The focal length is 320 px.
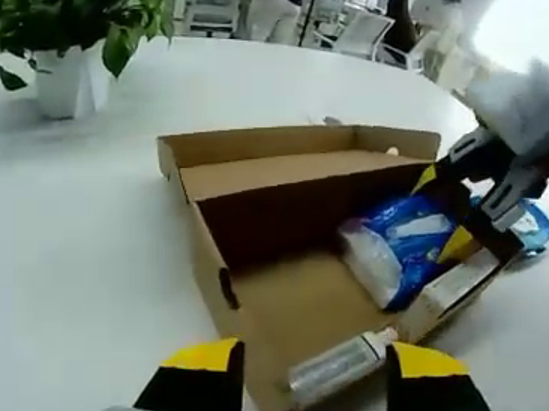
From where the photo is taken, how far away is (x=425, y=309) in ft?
0.74

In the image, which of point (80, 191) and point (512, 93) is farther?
point (80, 191)

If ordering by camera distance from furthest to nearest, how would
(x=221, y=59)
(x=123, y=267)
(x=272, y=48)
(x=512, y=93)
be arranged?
(x=272, y=48), (x=221, y=59), (x=123, y=267), (x=512, y=93)

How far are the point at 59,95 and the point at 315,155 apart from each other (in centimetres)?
41.9

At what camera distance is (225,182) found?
10.58 inches

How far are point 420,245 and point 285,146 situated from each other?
0.713ft

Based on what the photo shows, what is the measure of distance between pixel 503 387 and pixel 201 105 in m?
0.59

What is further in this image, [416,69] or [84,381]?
[416,69]

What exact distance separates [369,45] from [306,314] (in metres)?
2.46

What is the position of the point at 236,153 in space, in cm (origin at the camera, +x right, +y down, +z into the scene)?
(-4.7, -6.2, 38.1)

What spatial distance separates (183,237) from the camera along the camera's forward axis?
307 millimetres

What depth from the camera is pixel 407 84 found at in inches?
36.81

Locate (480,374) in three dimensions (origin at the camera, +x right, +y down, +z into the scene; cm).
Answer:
(19.5, 17.0, 22.9)

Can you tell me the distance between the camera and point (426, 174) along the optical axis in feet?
1.03

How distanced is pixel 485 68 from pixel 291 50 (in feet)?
12.64

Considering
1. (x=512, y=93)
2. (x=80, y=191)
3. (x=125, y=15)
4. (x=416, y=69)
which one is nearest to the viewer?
(x=512, y=93)

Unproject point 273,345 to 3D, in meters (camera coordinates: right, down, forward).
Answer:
(-0.003, 0.111, 0.233)

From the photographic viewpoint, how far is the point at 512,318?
28.3cm

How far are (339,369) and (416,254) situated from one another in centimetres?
13.5

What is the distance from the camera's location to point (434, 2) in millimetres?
4220

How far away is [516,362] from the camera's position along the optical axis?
0.24m

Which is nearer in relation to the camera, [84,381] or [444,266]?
[84,381]

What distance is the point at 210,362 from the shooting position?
0.286 feet
